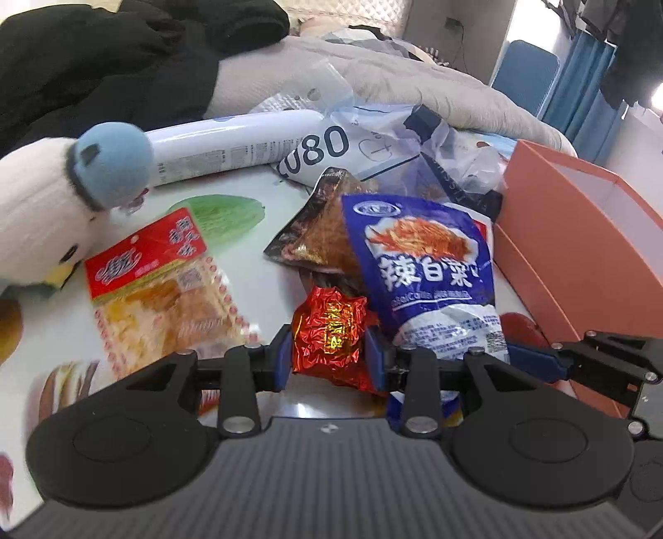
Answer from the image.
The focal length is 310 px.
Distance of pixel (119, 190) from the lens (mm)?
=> About 171 millimeters.
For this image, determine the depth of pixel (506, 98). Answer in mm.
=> It's about 730 millimeters away.
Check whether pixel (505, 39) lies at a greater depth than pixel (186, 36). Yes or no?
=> yes
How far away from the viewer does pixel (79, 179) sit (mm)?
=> Looks like 144 millimeters.
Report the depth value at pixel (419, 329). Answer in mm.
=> It's roughly 149 millimeters from the lens.
